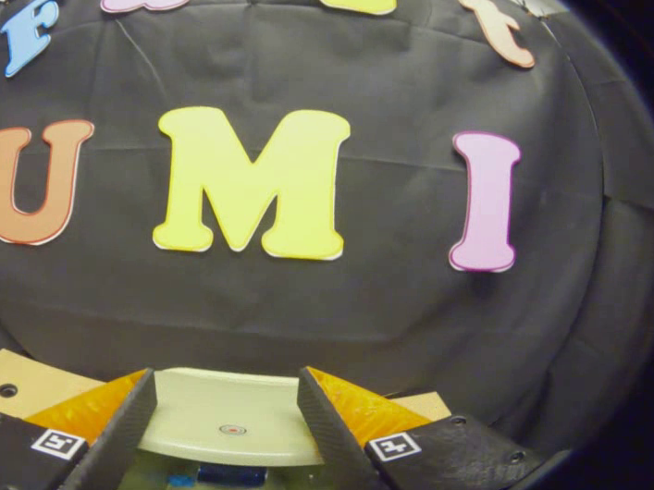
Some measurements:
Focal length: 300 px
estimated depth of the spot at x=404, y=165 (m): 0.514
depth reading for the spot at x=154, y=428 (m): 0.102
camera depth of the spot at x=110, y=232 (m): 0.439
